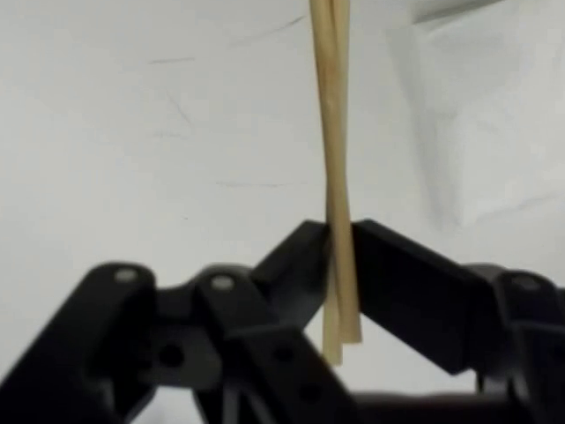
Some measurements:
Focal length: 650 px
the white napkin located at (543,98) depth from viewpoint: 34.6cm
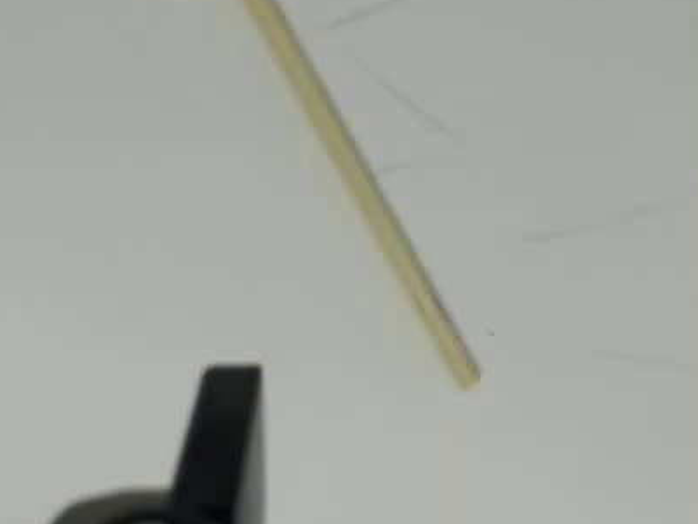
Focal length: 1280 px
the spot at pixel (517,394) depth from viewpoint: 34.2cm
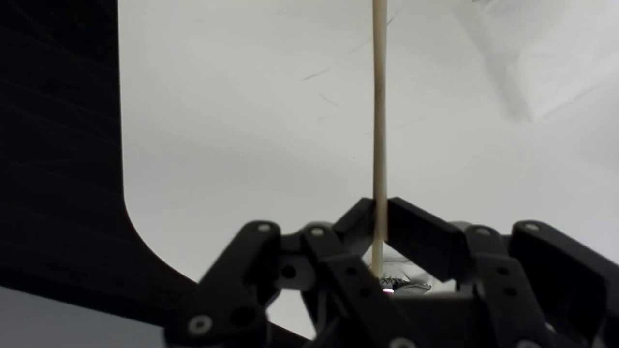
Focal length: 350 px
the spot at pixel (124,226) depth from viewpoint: 161.6cm
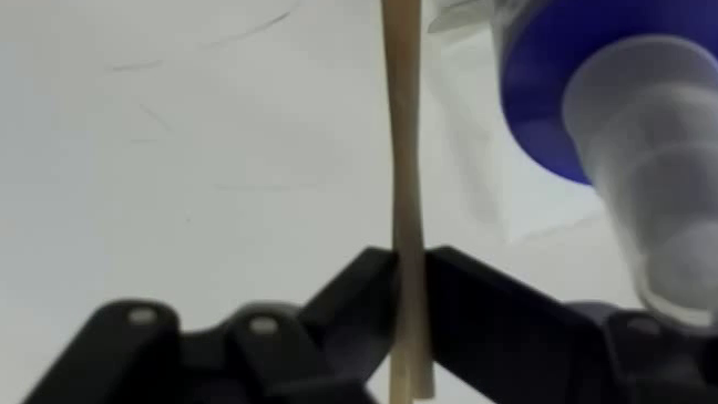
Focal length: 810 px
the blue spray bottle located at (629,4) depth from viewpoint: 16.8cm
